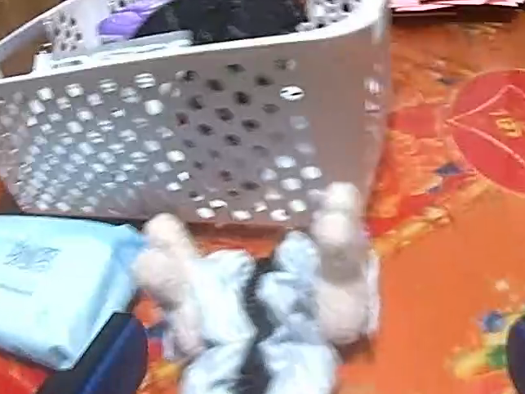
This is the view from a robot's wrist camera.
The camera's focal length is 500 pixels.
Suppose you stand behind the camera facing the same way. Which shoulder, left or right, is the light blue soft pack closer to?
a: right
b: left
b
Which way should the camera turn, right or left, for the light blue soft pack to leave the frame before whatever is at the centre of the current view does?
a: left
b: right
b
